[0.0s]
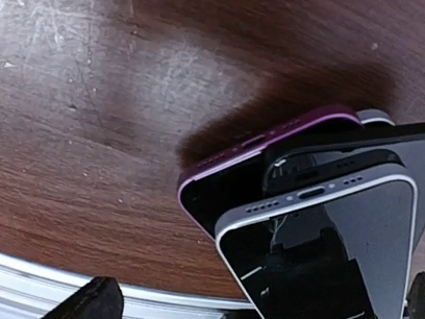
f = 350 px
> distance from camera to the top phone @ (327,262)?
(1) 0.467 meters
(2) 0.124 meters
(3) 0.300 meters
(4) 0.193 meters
2
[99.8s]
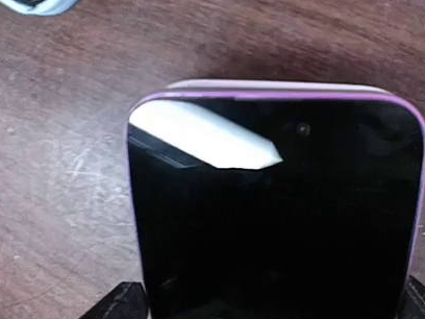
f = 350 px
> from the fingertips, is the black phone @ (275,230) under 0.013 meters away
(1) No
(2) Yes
1
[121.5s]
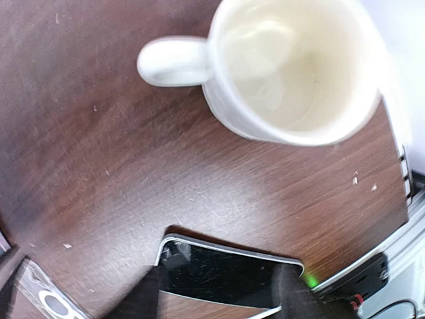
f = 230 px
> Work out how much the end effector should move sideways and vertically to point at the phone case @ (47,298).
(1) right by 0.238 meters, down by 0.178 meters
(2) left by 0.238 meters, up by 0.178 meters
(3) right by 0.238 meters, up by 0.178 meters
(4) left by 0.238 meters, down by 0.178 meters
4
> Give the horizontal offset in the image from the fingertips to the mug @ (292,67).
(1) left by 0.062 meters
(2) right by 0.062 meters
2
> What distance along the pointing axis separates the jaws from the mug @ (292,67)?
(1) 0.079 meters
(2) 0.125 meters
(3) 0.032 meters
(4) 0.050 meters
2
